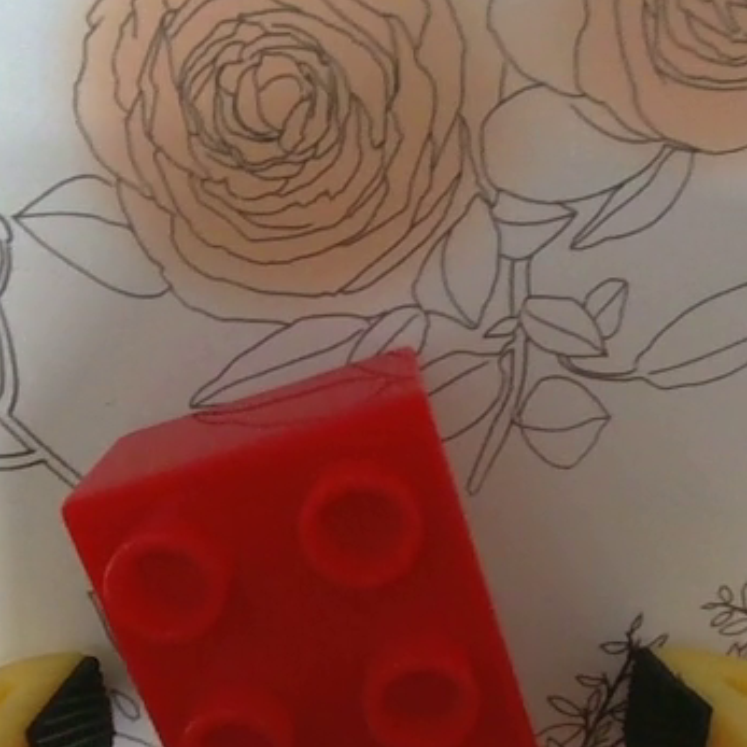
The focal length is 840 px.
A hand reaching in from which edge of the photo is more likely to knock the floral table cover seen at <61, 151>, right or left? left
Gust hitting the floral table cover seen at <61, 151> on its centre-facing side: would it move left or right in the photo? left
